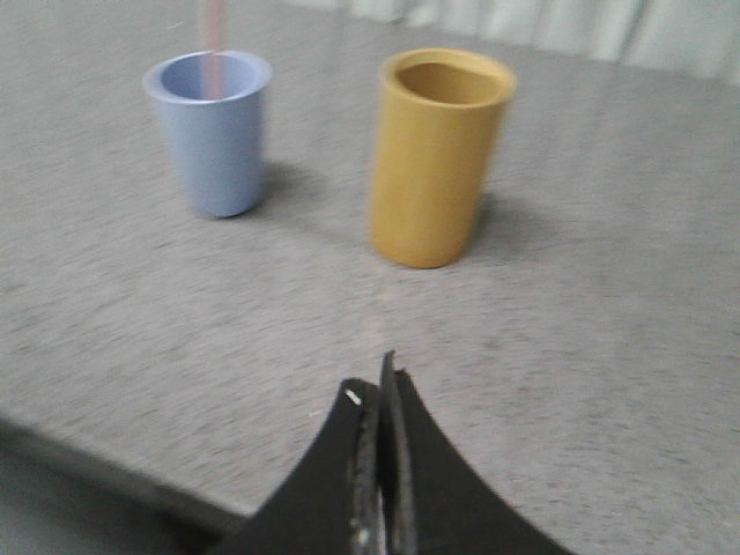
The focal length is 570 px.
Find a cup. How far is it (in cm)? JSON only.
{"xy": [417, 199], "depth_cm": 37.5}
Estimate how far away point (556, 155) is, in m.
0.541
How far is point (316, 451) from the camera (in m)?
0.085
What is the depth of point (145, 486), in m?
0.306
